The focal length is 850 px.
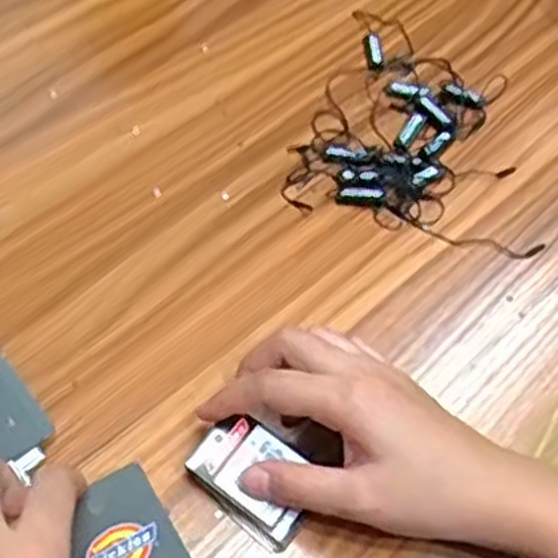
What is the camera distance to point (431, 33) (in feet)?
1.845

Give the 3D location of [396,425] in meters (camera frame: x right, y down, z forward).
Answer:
(0.049, 0.061, 0.355)

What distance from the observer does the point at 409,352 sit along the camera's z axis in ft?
1.423

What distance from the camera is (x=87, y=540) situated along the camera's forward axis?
354mm

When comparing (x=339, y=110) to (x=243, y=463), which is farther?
(x=339, y=110)

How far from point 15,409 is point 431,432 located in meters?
0.184

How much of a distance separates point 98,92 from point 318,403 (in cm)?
26.2

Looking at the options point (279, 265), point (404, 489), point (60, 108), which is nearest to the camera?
point (404, 489)

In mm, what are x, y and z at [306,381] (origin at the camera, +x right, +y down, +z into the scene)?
(12, 44, 361)

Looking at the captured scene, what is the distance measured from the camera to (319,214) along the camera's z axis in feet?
1.567

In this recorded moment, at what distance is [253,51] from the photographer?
21.51 inches

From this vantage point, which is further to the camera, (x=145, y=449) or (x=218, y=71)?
(x=218, y=71)

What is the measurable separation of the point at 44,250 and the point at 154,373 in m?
0.095

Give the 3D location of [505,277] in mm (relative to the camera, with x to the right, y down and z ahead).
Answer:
(122, -1, 462)

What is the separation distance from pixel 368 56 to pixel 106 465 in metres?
0.311

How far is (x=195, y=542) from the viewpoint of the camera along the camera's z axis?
14.71 inches

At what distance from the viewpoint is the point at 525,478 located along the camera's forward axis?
35.0 cm

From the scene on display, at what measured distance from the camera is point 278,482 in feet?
1.193

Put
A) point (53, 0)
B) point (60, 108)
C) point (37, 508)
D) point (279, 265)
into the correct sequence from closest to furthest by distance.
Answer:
point (37, 508)
point (279, 265)
point (60, 108)
point (53, 0)

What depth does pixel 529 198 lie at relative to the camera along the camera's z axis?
19.54 inches

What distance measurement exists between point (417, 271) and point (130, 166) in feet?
0.569

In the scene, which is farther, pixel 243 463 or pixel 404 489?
pixel 243 463

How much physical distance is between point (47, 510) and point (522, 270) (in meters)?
0.285
